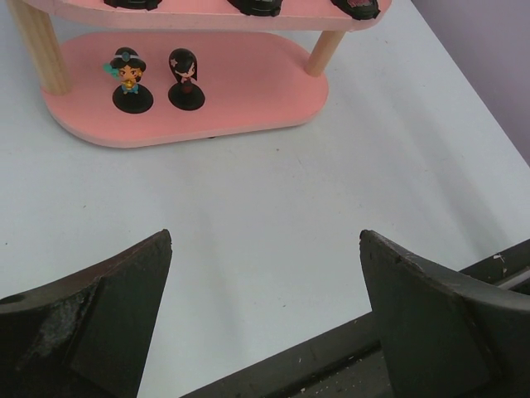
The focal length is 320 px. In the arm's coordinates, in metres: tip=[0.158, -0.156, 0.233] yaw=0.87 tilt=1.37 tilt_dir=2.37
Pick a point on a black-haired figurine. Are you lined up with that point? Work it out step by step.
Black-haired figurine: pixel (186, 95)
Going straight down, the gripper lands at: (202, 313)
Gap right in the picture: about -0.047 m
Gap up in the picture: about 0.264 m
Picture right, in the arm's axes = (cos(yaw), sin(yaw)) = (cos(0.87), sin(0.87)) = (0.645, 0.764)
Picture up, in the arm's axes = (-sin(yaw), cos(yaw)) = (-0.764, 0.645)
Move = gap right * picture right + gap up * picture up = -0.047 * (0.645, 0.764) + 0.264 * (-0.764, 0.645) = (-0.232, 0.134) m
Goal = tip + move = (0.158, -0.156) + (-0.232, 0.134) = (-0.074, -0.022) m
Distance to move = sqrt((-0.232)^2 + 0.134^2) = 0.268 m
Lined up (within 0.02 m)? 0.268 >= 0.02, so no
